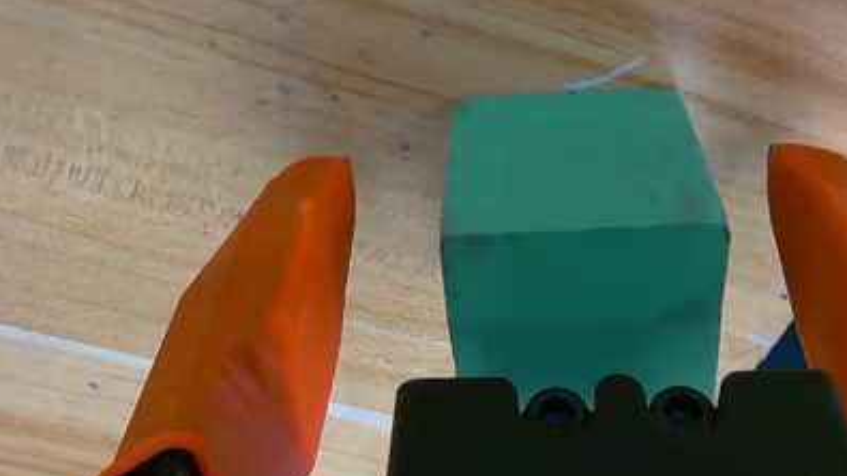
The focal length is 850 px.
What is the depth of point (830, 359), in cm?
11.7
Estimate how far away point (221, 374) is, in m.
0.09
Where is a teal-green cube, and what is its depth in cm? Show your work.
Pixel: (582, 215)
Opposite edges: (442, 253), (727, 241)
Span in pixels = √((727 − 442)² + (253 − 241)²) = 285 px
True span ≈ 3.8 cm
Depth = focal length × true span / span in pixels = 850 × 3.8 / 285 = 11.3 cm
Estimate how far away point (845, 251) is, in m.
0.11
